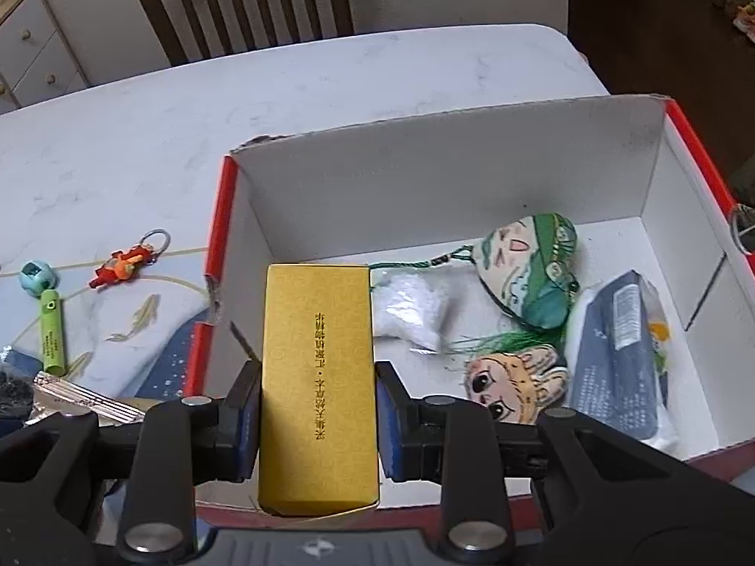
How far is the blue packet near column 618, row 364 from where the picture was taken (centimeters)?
about 24.7 cm

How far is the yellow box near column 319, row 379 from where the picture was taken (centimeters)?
about 12.7 cm

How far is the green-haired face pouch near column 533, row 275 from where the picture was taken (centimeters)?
about 30.7 cm

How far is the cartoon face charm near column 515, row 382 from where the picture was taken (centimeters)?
about 27.3 cm

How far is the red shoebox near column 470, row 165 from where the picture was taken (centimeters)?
about 33.2 cm

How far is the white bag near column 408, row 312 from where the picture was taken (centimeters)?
about 32.8 cm

